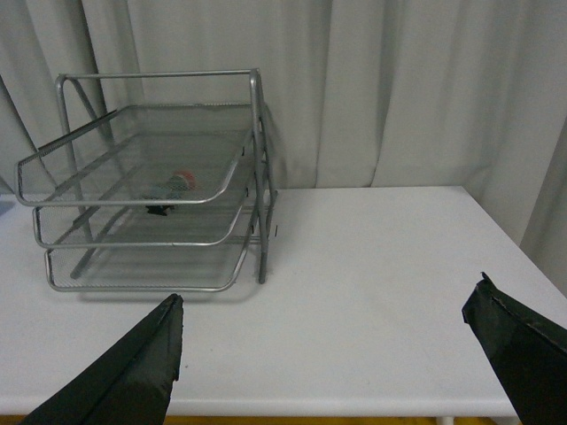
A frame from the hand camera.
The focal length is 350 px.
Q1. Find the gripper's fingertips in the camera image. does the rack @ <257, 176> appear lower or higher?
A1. higher

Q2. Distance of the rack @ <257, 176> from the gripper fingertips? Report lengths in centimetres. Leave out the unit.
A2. 38.9

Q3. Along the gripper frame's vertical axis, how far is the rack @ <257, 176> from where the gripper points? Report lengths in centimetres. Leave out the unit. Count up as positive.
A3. -12.3

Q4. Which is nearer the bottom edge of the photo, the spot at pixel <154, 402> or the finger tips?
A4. the spot at pixel <154, 402>

